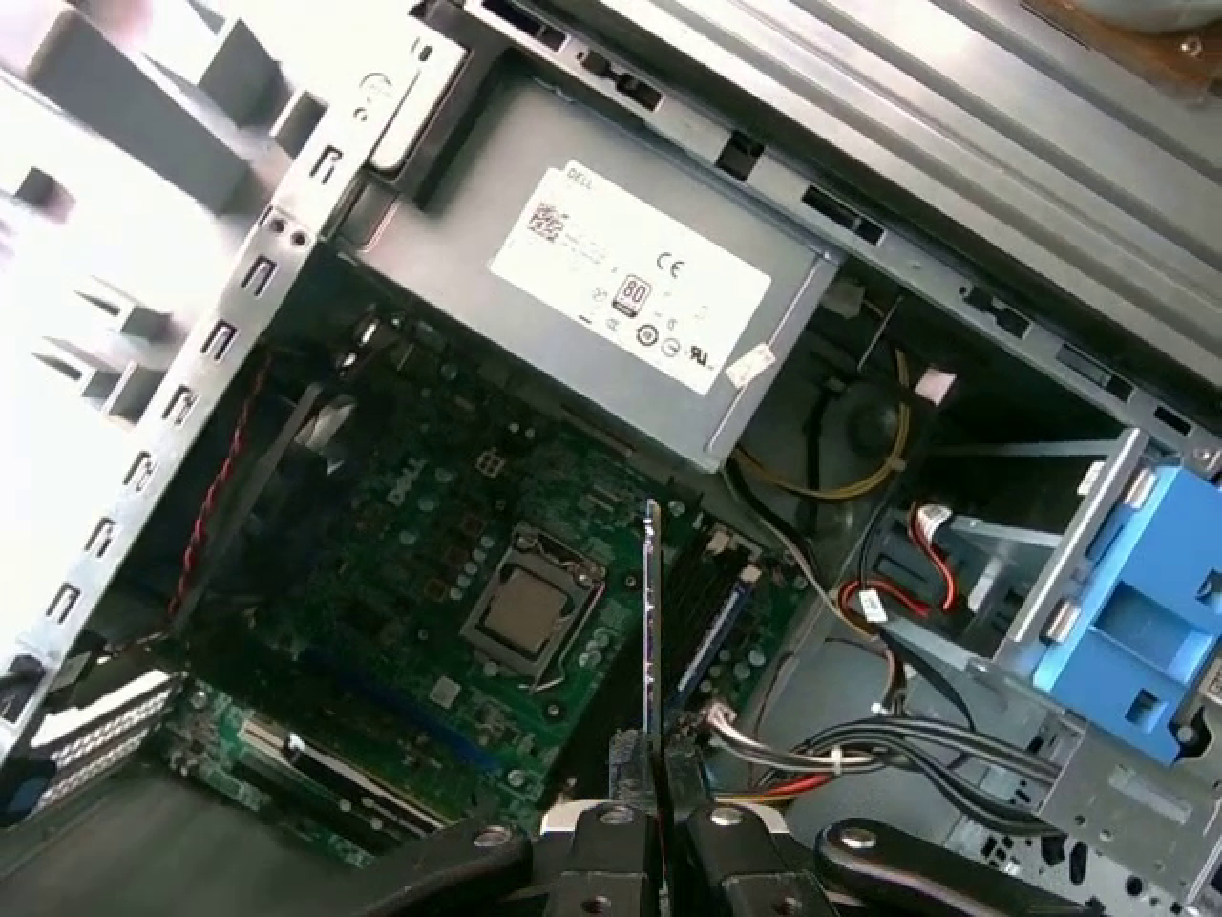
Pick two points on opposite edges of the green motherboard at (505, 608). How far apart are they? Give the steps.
Physical span: about 18.3 cm
Endpoints: (388, 790), (609, 448)
Span in the image = sqrt((609 - 388)^2 + (790 - 448)^2) = 407 px
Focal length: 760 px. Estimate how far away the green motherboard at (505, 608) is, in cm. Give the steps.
Depth = focal length * physical span / span in the image = 760 * 18.3 / 407 = 34.2 cm
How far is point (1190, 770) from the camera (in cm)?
23.6
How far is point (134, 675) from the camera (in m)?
0.301
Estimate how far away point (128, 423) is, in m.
0.346
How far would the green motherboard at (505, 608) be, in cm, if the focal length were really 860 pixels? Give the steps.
Depth = focal length * physical span / span in the image = 860 * 18.3 / 407 = 38.7 cm
